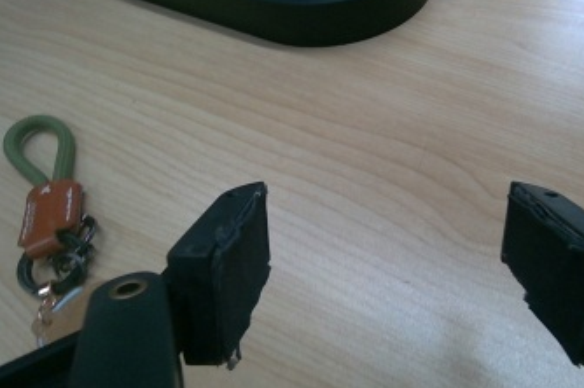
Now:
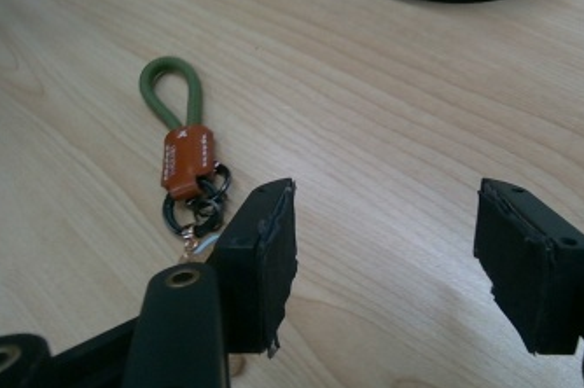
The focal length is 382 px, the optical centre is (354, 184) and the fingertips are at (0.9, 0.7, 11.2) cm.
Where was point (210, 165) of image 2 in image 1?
[74, 218]
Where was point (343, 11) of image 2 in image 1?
[220, 61]
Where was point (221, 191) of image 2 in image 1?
[84, 243]
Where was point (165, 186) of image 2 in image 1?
[22, 245]
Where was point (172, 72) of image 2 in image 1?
[44, 131]
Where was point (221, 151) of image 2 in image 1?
[90, 203]
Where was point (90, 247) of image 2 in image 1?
out of view
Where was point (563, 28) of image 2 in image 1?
[413, 61]
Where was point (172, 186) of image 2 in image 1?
[29, 243]
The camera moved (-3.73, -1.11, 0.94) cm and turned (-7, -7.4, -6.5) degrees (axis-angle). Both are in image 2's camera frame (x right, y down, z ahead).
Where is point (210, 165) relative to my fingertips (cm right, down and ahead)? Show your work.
Same point in image 1: (74, 218)
Lens distortion: small
Corrected for the turn = (74, 218) rotated by (7, 7.4, 6.5) degrees = (144, 144)
Parallax in x = 144 − 210 = -66 px
Pixels from centre = 144 − 354 = -210 px
Depth = (focal length × move right − pixels from centre × move ahead) ÷ parallax = (382 × (-3.73) − (-210) × 0.94) ÷ (-66) = (-1424.86 − (-197.4)) ÷ (-66) = -1227.46 ÷ (-66) = 18.6 cm
Right of the camera = (x − centre x) × depth ÷ focal length = (210 − 354) × 18.6 ÷ 382 = -7.0 cm
Down from the camera = (y − centre y) × depth ÷ focal length = (165 − 184) × 18.6 ÷ 382 = -0.9 cm
Offset = (right, down, depth) − fingertips = (-7.0, -0.9, 18.6) − (0.9, 0.7, 11.2) = (-7.9, -1.6, 7.4) cm
Is that point where the fingertips would close? no
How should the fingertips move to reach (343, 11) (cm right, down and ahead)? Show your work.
Same point in image 1: (220, 61)
Lens distortion: small
Corrected for the turn = (220, 61) rotated by (7, 7.4, 6.5) degrees = (285, 0)
Parallax in x = 285 − 343 = -58 px
Pixels from centre = 285 − 354 = -69 px
Depth = (focal length × move right − pixels from centre × move ahead) ÷ parallax = (382 × (-3.73) − (-69) × 0.94) ÷ (-58) = (-1424.86 − (-64.86)) ÷ (-58) = -1360 ÷ (-58) = 23.4 cm
Right of the camera = (x − centre x) × depth ÷ focal length = (343 − 354) × 23.4 ÷ 382 = -0.7 cm
Down from the camera = (y − centre y) × depth ÷ focal length = (11 − 184) × 23.4 ÷ 382 = -10.6 cm
Offset = (right, down, depth) − fingertips = (-0.7, -10.6, 23.4) − (0.9, 0.7, 11.2) = (-1.6, -11.3, 12.2) cm
Is that point where the fingertips would close? no
